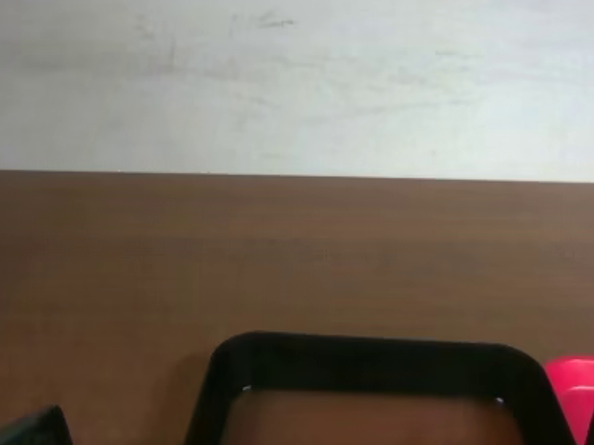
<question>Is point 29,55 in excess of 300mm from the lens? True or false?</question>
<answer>True</answer>
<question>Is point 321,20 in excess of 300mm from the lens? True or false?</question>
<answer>True</answer>
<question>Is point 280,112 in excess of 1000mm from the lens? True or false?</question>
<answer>False</answer>
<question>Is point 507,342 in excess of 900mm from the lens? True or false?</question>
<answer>False</answer>
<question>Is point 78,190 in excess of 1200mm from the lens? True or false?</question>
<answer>False</answer>
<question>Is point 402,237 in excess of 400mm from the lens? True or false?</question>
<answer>True</answer>
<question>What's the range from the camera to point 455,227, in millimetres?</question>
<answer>515</answer>
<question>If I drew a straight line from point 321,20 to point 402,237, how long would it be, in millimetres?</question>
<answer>244</answer>
